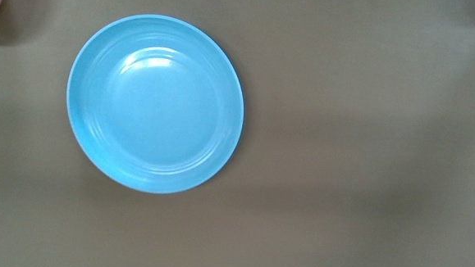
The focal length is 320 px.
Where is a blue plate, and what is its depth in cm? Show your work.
Position in the image: (155, 103)
Edges: (155, 15), (155, 192)
Span in the image = 192 - 15 = 177 px
True span ≈ 20.0 cm
Distance from the camera = focal length · true span / span in the image = 320 · 20.0 / 177 = 36.2 cm
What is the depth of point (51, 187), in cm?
41.1
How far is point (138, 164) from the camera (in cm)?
39.1
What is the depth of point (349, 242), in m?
0.425
